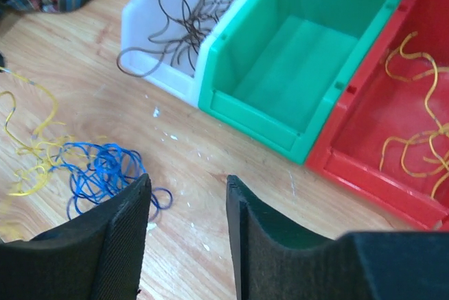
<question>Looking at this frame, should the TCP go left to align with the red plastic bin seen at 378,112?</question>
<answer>No.</answer>
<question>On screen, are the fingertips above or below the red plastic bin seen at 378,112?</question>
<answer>The fingertips appear below the red plastic bin seen at 378,112 in the picture.</answer>
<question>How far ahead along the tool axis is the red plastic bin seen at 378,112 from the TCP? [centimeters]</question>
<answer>The red plastic bin seen at 378,112 is 13.1 cm ahead.</answer>
